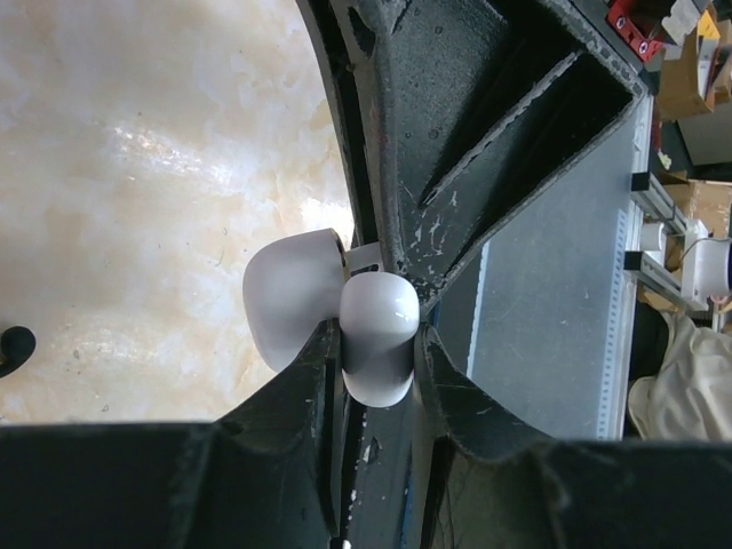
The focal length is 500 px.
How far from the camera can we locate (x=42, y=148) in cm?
20.6

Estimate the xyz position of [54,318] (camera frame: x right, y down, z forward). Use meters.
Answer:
(-0.132, 0.019, 0.211)

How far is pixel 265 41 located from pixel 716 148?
4.897 meters

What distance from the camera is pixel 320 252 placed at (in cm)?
14.4

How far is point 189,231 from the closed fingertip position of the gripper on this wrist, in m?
0.146

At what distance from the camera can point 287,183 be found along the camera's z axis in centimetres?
29.7

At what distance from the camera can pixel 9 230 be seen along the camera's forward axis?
0.199m

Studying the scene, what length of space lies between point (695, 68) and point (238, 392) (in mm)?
3114

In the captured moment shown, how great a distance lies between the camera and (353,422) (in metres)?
0.348

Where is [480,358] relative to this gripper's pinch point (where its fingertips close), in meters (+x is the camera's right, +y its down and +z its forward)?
(0.102, 0.057, 0.300)

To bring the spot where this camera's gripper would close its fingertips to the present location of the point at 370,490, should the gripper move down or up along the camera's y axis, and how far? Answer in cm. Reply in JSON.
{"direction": "down", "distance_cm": 13.5}

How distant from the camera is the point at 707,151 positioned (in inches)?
161.49

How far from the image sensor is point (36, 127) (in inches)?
8.05

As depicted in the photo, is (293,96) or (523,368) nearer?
(293,96)

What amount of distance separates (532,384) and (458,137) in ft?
1.518

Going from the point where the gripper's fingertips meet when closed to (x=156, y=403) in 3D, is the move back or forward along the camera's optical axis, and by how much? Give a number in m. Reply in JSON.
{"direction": "forward", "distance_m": 0.094}

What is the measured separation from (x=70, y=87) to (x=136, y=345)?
0.118 meters

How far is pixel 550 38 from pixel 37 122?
0.666 feet

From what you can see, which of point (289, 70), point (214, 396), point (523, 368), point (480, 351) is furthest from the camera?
point (523, 368)

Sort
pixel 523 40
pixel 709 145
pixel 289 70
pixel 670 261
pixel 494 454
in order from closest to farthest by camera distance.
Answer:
pixel 494 454 → pixel 523 40 → pixel 289 70 → pixel 670 261 → pixel 709 145

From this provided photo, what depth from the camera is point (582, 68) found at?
0.105m

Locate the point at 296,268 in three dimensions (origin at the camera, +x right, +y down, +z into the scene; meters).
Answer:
(-0.020, -0.002, 0.143)

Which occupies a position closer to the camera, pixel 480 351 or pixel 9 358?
pixel 9 358

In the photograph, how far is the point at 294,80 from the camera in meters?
0.298

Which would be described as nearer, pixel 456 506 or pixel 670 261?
pixel 456 506

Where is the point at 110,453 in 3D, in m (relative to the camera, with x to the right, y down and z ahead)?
(-0.017, 0.012, 0.034)

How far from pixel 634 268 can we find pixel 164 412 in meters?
0.698
